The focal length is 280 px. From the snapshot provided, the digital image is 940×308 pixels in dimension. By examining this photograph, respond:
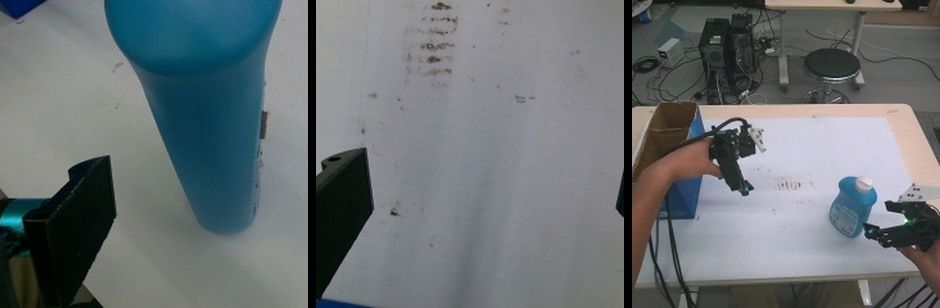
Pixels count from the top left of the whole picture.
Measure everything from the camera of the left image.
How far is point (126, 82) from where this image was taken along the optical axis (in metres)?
0.299

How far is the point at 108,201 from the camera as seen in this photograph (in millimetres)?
104

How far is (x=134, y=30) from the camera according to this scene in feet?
0.239

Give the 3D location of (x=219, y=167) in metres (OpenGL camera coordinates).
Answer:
(0.027, -0.006, -0.113)

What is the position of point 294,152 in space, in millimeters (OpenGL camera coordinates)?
(112, 2, -212)

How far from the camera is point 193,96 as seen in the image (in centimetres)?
8.0

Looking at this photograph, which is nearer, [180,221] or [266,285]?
[266,285]

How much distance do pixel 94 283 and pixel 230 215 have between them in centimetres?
10.9

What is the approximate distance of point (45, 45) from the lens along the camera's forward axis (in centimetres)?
36.9

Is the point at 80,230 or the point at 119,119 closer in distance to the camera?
the point at 80,230

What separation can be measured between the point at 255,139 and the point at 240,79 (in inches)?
1.53

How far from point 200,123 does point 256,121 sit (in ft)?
0.080

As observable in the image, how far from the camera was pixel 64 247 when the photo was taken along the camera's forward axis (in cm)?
7.2

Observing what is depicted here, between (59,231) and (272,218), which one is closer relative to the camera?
(59,231)

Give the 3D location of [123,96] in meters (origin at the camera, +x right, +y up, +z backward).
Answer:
(-0.029, 0.056, -0.288)

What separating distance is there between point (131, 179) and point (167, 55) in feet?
0.572

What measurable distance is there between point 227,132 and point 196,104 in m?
0.019

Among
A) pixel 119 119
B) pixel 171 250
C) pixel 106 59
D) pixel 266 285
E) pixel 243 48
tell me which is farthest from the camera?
pixel 106 59

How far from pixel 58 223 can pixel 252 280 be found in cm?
15.2

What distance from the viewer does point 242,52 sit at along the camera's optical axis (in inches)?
2.67

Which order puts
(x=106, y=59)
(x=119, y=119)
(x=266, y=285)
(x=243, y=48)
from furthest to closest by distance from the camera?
(x=106, y=59)
(x=119, y=119)
(x=266, y=285)
(x=243, y=48)

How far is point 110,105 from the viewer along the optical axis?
28.7 centimetres

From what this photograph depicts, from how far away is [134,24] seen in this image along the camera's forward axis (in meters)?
0.072
